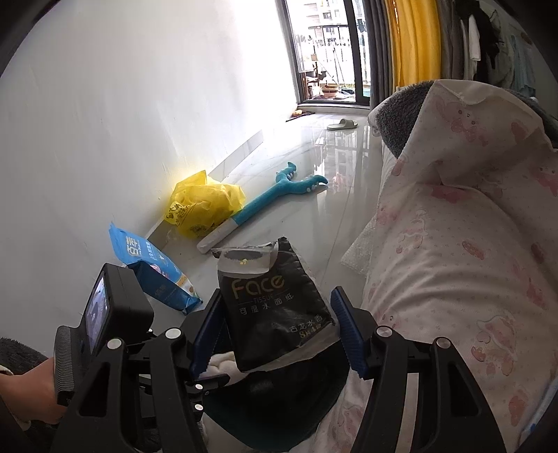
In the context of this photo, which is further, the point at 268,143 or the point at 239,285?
the point at 268,143

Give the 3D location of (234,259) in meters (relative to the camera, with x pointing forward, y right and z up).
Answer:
(0.123, -0.025, -0.014)

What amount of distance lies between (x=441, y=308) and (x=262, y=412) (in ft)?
1.630

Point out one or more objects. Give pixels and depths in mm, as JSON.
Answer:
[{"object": "bin", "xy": [279, 415], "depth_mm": 389}, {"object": "white wad", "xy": [223, 362], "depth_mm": 206}]

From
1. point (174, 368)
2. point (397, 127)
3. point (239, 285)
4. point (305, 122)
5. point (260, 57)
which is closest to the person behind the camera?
point (174, 368)

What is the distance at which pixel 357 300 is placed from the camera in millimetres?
578

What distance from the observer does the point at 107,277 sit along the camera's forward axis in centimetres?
11.7

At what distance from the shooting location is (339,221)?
80.8cm

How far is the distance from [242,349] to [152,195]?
900 mm

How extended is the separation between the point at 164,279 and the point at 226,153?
0.872m

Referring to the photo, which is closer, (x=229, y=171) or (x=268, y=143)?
(x=229, y=171)

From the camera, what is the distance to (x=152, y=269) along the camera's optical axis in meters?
0.485

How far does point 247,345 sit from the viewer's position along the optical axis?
0.092 m

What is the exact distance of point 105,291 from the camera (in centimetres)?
10.7

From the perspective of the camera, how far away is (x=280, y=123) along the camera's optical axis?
1.682 meters

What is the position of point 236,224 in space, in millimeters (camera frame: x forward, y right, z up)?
(861, -168, 44)

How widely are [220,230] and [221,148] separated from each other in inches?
22.01

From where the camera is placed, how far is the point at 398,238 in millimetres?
239
